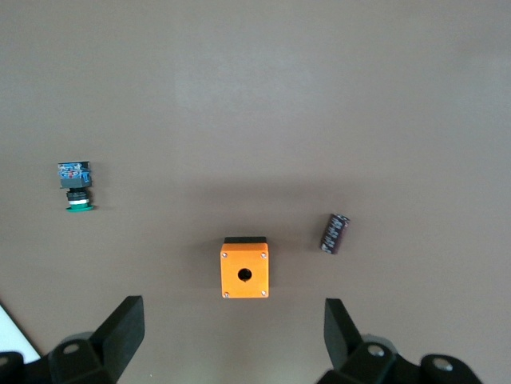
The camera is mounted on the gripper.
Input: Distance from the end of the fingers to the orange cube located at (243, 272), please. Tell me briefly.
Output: About 33.3 centimetres.
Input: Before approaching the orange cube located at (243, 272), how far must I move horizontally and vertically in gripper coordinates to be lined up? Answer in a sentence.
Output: It's 0.8 centimetres to the left and 10.3 centimetres down.
